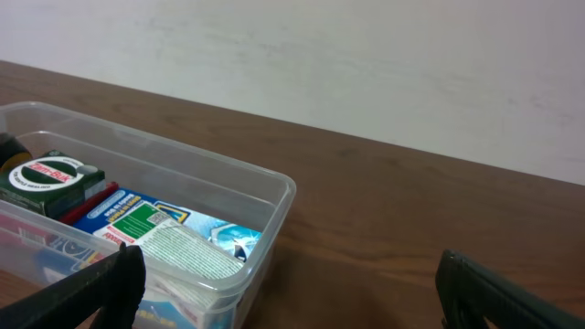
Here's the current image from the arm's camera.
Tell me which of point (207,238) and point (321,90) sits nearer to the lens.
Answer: point (207,238)
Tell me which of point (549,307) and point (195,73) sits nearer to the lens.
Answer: point (549,307)
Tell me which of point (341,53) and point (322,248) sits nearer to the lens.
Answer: point (322,248)
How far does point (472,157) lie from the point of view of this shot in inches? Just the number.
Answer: 23.0
